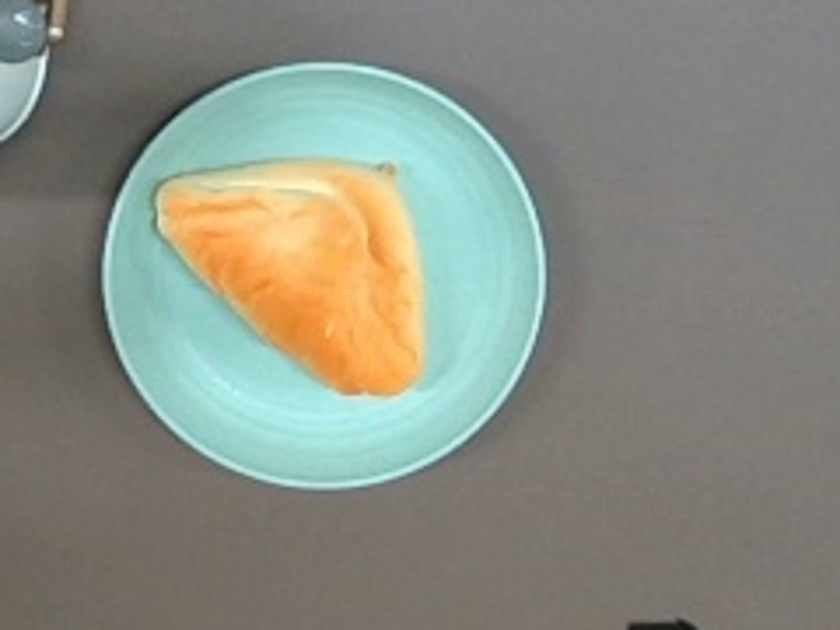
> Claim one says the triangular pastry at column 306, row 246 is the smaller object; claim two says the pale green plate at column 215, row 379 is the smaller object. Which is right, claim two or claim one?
claim one
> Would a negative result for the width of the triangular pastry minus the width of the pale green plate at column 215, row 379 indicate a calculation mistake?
no
